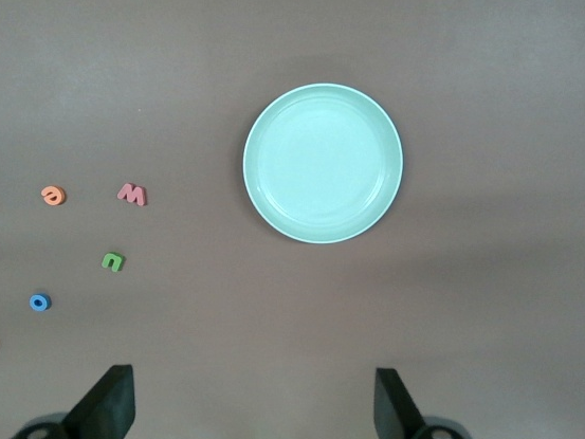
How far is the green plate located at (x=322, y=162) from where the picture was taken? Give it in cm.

53.3 cm

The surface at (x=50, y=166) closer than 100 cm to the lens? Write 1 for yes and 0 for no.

1

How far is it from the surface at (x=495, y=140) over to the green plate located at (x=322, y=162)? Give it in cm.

22.6 cm

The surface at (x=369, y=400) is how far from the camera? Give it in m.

0.620 m

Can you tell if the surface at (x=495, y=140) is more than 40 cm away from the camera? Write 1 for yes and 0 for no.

1

